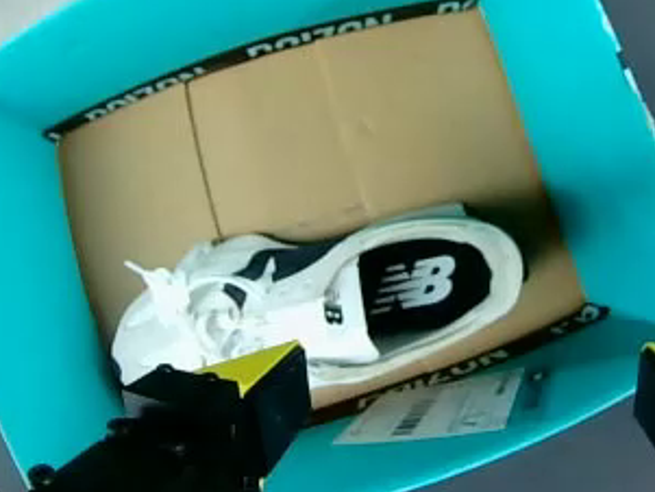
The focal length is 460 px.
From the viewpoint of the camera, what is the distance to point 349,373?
0.809 ft

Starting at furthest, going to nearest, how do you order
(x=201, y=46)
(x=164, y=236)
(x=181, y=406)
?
(x=164, y=236) → (x=201, y=46) → (x=181, y=406)

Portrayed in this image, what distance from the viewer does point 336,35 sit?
342 millimetres

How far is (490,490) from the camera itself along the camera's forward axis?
340mm

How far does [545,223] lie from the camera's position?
1.073ft

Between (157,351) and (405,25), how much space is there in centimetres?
30.4

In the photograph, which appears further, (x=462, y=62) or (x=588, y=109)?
(x=462, y=62)

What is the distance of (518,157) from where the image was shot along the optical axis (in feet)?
1.08

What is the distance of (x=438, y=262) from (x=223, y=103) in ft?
0.68

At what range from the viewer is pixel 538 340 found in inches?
12.35

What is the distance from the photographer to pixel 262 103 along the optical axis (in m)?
0.35

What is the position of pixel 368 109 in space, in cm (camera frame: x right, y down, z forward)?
(2.9, -10.3, 34.1)

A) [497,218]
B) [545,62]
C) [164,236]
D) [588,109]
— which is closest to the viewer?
[588,109]

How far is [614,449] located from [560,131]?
292mm

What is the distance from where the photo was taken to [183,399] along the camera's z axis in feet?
0.26

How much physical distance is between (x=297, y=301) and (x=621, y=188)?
0.640ft

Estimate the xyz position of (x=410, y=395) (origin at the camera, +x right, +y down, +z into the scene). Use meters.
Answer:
(0.053, 0.105, 0.310)

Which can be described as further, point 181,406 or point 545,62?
point 545,62

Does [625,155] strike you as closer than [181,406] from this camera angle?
No

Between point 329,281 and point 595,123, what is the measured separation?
0.18m

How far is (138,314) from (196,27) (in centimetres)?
19.3

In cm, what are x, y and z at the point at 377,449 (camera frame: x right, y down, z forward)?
(2.1, 11.2, 23.7)

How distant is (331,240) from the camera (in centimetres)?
33.8
